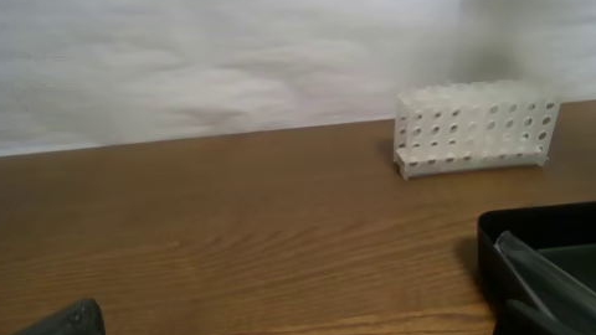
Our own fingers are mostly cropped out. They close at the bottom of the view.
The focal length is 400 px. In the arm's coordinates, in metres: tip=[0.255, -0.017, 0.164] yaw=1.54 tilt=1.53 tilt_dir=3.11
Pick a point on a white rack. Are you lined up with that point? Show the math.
White rack: pixel (476, 125)
Where the gripper would land if lowered vertically: below the picture
Gap right in the picture ≈ 0.177 m
Gap up in the picture ≈ 0.379 m
Picture right, in the arm's axes = (cos(yaw), sin(yaw)) = (cos(1.54), sin(1.54)) = (0.031, 1.000)
Picture up, in the arm's axes = (-sin(yaw), cos(yaw)) = (-1.000, 0.031)
Move = gap right · picture right + gap up · picture up = 0.177 · (0.031, 1.000) + 0.379 · (-1.000, 0.031) = (-0.374, 0.189) m
New position = tip + move = (0.255, -0.017) + (-0.374, 0.189) = (-0.119, 0.172) m
Distance to move = √((-0.374)² + 0.189²) = 0.419 m
Lined up (within 0.02 m)? 0.419 ≥ 0.02, so no
